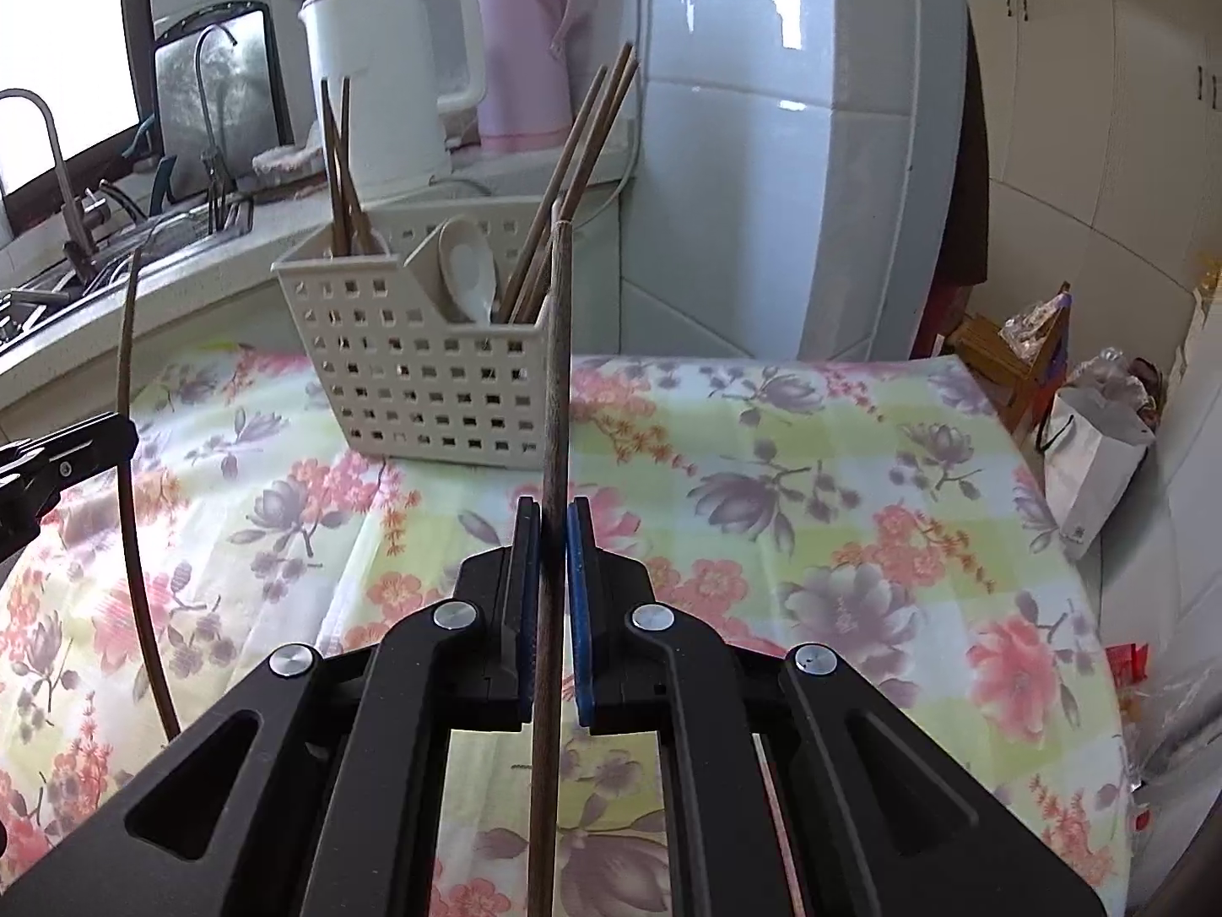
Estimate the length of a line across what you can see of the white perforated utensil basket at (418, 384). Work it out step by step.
True size ≈ 16.3 cm
Edge pixels: (404, 205), (418, 458)
Apparent size = sqrt((418 - 404)^2 + (458 - 205)^2) = 253 px
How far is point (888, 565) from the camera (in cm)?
24.0
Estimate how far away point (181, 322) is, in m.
0.47
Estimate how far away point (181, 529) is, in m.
0.29
